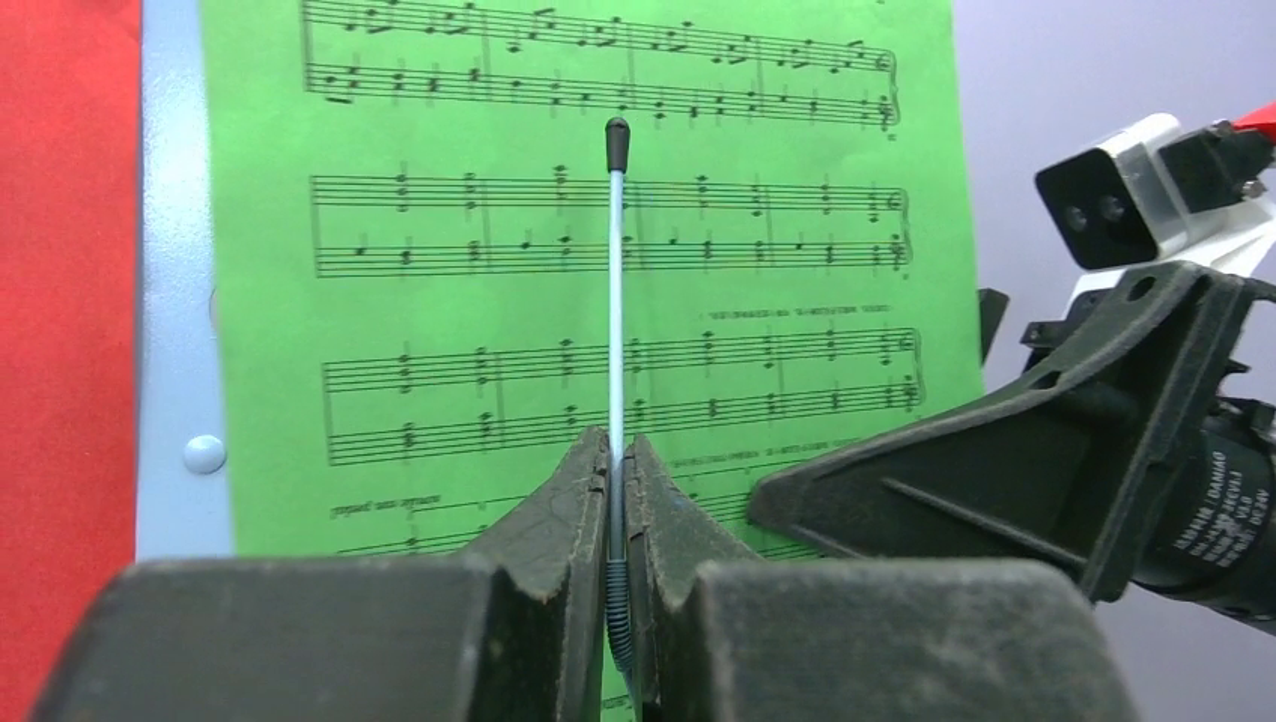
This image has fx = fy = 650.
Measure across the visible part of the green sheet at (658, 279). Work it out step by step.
Actual span ≈ 20.3 cm
Edges: (217, 279), (974, 279)
Span in pixels = 974 - 217 = 757 px
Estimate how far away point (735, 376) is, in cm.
17.5
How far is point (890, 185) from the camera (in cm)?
19.2
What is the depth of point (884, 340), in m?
0.189
